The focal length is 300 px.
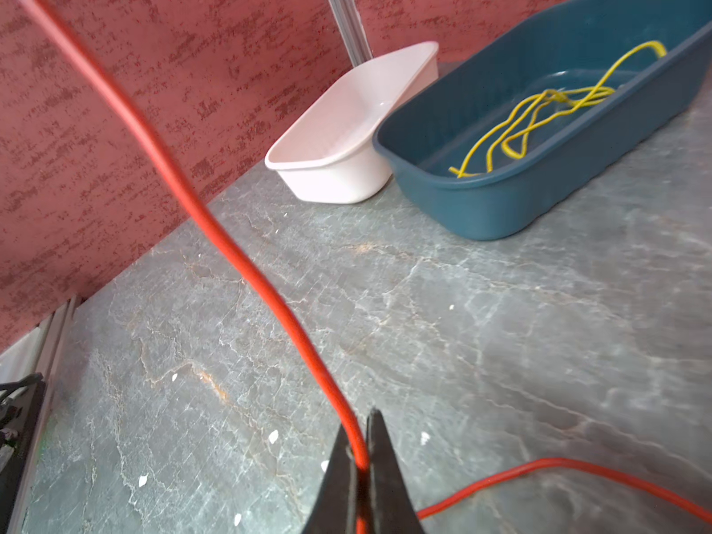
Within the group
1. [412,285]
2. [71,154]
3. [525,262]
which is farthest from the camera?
[71,154]

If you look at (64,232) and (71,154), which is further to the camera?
(64,232)

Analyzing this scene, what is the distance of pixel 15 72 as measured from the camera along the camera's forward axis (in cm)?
41.5

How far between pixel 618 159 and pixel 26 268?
799mm

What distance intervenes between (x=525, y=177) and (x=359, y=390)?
163mm

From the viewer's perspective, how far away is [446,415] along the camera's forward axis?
6.70 inches

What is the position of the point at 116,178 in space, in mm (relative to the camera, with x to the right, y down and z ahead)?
(-416, -144, 520)

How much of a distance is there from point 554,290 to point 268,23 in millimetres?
651

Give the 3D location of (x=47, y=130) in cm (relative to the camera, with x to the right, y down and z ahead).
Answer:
(-46.8, -19.5, 45.2)

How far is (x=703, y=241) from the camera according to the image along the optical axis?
0.550 feet

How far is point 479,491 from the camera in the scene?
0.473 feet

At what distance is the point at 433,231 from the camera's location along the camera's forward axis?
0.264m

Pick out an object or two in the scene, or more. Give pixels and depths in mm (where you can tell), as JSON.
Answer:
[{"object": "red strand", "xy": [230, 250]}, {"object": "white tray", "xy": [337, 180], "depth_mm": 312}]

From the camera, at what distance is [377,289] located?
250 millimetres

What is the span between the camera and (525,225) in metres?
0.215

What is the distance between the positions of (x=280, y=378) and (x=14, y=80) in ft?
1.844

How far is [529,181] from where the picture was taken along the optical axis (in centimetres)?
18.3

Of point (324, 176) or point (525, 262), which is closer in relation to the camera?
point (525, 262)
